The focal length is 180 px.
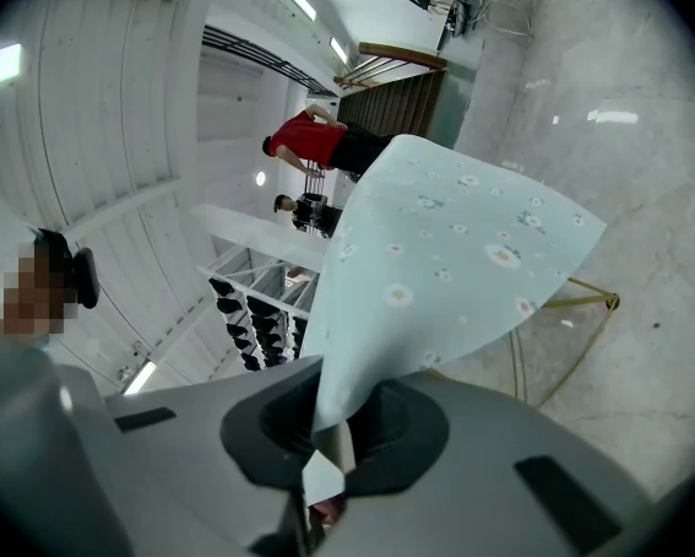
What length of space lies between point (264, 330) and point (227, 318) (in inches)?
26.05

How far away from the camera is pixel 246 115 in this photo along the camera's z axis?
4.832 m

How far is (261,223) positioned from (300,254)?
1.829 ft

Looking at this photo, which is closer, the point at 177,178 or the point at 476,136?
the point at 476,136

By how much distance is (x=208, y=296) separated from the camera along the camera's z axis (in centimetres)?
277.8

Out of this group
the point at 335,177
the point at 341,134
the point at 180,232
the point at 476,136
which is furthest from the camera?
the point at 335,177

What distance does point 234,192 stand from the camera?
607.8 centimetres

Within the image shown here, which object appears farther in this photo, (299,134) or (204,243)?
(204,243)

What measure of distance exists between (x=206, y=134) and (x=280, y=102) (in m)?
3.777

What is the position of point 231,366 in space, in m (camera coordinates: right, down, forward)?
(-2.886, 2.238, 3.982)

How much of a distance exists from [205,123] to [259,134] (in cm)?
261.9

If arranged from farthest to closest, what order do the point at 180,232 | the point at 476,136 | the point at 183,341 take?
1. the point at 183,341
2. the point at 180,232
3. the point at 476,136

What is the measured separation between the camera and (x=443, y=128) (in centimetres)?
141.6

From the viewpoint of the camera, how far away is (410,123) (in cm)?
245.2

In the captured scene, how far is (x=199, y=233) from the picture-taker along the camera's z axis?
190.0cm

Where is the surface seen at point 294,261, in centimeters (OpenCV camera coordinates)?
(-48.4, -15.0, 166.4)

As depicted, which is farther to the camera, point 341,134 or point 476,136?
point 341,134

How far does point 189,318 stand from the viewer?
239.9 cm

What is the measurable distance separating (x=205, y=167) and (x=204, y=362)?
567.6cm

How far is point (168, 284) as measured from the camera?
192.6 centimetres

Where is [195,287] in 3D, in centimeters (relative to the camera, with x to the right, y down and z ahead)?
(-241.5, 17.4, 245.9)

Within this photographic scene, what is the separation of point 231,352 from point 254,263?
3.511 meters

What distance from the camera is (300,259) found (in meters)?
1.636
